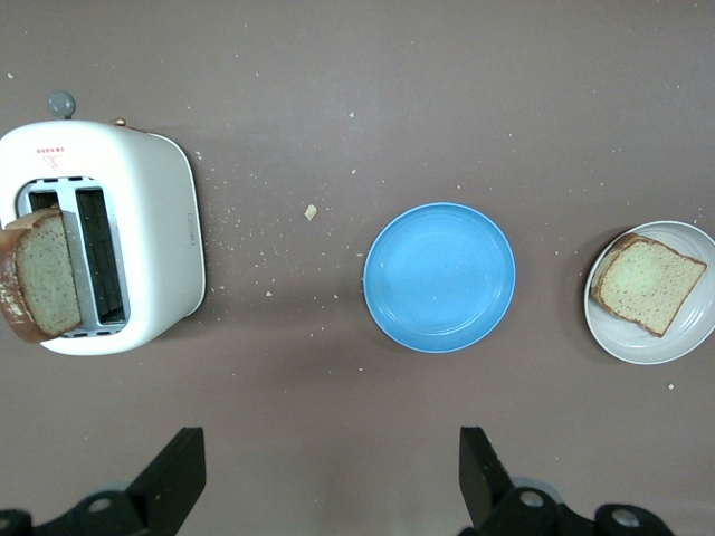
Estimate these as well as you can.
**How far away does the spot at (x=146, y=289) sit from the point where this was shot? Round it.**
16 inches.

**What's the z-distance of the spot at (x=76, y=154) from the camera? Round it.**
15 inches.

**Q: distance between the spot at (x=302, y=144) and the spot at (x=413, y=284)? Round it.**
9 inches.

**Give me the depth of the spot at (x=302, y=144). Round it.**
22 inches.

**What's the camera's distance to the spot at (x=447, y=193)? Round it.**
22 inches.

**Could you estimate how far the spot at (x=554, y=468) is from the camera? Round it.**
25 inches.

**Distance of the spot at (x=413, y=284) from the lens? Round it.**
23 inches.

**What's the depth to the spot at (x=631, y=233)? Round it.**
22 inches.

